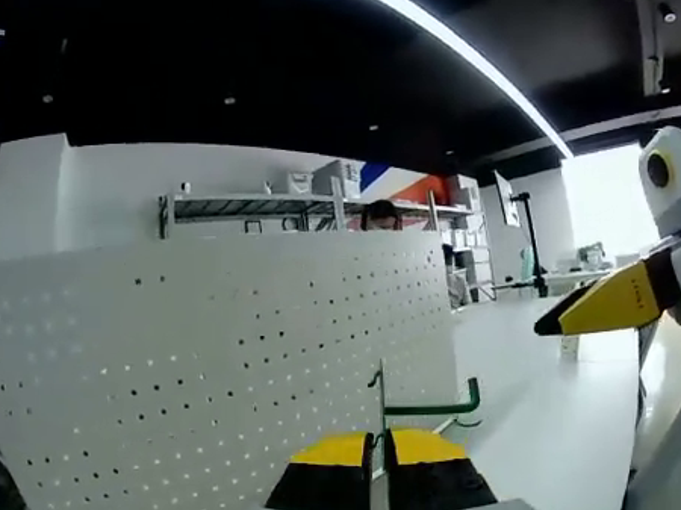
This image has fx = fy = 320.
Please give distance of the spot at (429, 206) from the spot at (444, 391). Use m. Around 3.57 meters, point to point.
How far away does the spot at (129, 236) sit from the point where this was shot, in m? Around 2.27 meters.
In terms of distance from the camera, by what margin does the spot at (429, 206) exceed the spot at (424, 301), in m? 3.35 meters more distance.
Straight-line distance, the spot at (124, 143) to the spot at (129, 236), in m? Estimated: 0.88 meters.
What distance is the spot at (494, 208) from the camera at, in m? The camera is 5.23 meters from the spot at (494, 208).
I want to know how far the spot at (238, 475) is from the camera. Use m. Roughly 0.28 meters.
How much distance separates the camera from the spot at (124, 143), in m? 2.31 meters or so.
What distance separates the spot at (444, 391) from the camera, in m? Around 0.53 meters.
